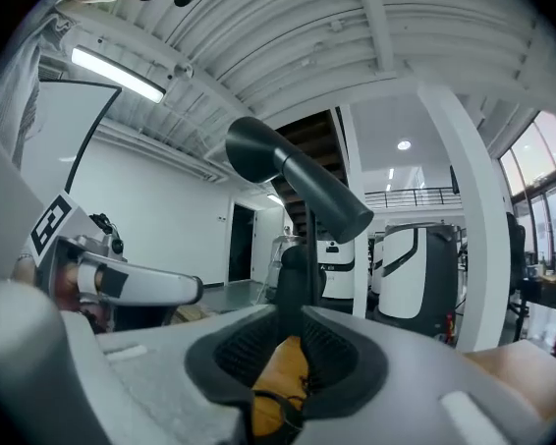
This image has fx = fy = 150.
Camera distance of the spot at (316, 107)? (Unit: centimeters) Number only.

140

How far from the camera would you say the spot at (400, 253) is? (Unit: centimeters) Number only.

100

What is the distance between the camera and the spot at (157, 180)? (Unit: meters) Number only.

2.30

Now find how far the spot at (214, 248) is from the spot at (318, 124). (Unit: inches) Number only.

118

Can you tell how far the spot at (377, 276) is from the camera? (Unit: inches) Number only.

67

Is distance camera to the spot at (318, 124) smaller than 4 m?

yes

